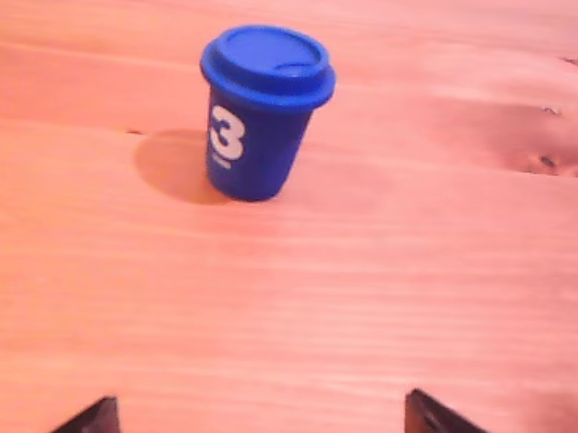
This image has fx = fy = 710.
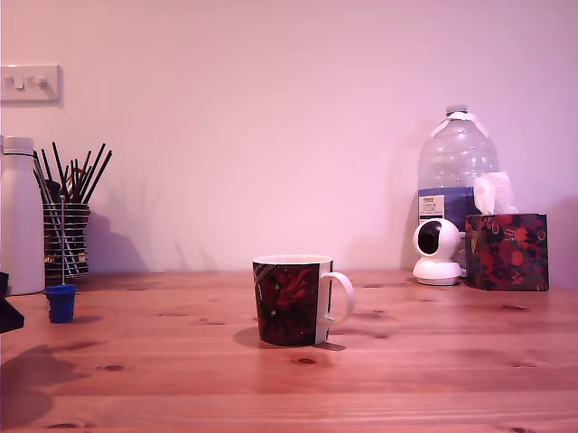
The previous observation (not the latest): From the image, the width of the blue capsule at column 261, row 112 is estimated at 2.9 cm.
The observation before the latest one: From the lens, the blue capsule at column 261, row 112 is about 18.0 cm away.
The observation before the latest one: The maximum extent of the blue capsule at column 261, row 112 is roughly 4.7 cm.
